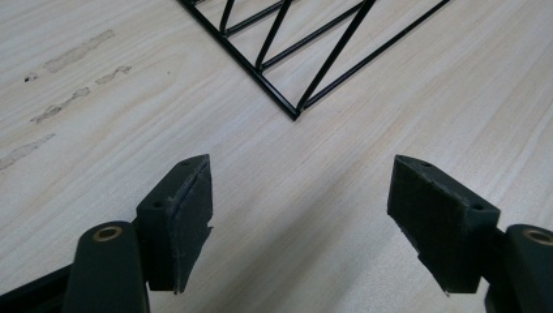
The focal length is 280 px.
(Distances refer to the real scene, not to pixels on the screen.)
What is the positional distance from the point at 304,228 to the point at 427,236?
61 mm

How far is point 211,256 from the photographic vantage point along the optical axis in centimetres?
12.4

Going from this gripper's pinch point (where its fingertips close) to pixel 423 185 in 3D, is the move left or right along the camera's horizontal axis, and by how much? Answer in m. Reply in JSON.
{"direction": "right", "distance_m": 0.033}

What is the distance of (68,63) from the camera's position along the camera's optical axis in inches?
5.91

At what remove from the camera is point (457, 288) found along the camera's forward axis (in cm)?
7.1

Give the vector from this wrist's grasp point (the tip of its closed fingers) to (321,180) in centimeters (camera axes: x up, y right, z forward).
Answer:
(-0.4, 1.3, 2.8)

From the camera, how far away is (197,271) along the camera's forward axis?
0.398 feet

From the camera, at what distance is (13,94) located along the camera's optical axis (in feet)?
0.46

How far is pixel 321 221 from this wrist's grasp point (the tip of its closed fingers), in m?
0.03

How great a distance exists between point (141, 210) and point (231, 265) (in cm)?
6.9

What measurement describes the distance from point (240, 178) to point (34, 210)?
9.1 centimetres

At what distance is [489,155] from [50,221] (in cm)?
22.2

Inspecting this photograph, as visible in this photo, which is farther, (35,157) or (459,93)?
(459,93)

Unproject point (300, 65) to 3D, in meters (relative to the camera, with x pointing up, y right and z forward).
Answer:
(0.053, 0.014, 0.166)

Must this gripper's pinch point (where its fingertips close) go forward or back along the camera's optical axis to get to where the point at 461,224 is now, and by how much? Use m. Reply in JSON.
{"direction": "back", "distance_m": 0.046}

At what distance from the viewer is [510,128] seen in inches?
6.50

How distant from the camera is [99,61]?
0.500 feet

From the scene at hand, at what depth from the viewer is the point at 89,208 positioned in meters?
0.12

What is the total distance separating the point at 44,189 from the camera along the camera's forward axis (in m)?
0.13

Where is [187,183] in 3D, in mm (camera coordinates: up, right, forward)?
(-7, -24, 77)

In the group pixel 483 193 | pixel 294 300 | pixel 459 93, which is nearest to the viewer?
pixel 294 300

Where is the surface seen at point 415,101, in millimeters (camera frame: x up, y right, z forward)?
(33, 81, 165)

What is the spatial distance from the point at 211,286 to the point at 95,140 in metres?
0.09

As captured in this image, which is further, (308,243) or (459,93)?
(459,93)

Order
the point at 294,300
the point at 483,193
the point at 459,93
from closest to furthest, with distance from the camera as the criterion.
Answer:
the point at 294,300 < the point at 483,193 < the point at 459,93

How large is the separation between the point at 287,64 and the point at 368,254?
111 mm
